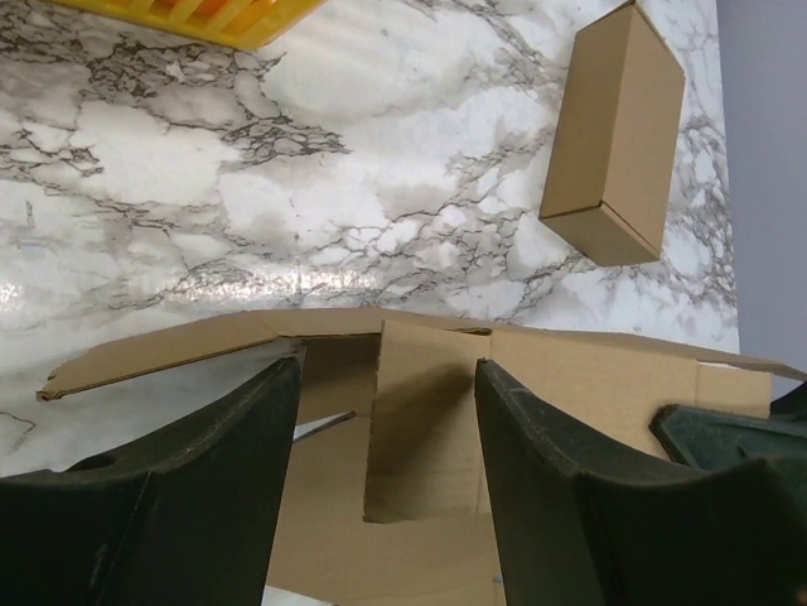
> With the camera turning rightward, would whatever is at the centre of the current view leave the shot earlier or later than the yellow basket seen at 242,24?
later
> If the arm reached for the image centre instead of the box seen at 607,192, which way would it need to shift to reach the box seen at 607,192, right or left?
right
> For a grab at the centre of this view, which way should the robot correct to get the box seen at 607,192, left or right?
right
